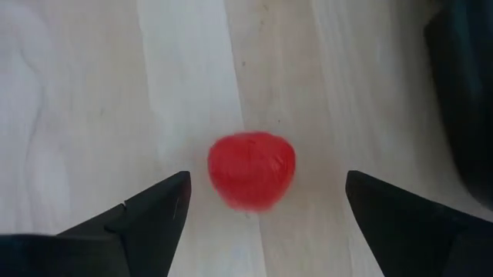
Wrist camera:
Set the gripper width for the red ball at (252, 157): how wide is it? In inches, please.
=> Best guess: 1.4 in.
